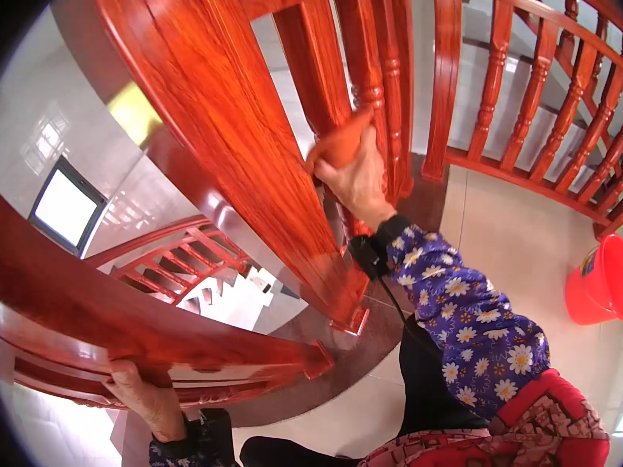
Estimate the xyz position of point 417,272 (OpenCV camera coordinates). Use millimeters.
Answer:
(126, 46, 264)

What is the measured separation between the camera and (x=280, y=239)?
0.613 ft

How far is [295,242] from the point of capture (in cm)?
21.3

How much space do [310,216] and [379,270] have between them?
0.466 feet

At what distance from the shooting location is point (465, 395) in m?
0.166

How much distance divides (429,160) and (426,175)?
0.236ft

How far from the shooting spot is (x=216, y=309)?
183.6cm

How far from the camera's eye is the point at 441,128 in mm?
674

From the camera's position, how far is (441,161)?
811 mm

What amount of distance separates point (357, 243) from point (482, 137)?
69.6cm

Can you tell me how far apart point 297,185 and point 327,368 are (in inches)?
25.05

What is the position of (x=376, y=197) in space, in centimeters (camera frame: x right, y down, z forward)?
(8.6, -4.9, 31.0)

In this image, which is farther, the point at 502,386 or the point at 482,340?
the point at 482,340

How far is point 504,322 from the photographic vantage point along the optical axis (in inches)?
7.35

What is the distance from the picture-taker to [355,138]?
274 mm

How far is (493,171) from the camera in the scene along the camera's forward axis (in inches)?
27.26

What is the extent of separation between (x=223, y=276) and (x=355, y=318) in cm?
178.8

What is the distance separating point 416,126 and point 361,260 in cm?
94.7

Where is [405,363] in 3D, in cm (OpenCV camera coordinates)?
(19.9, 28.2, 43.6)
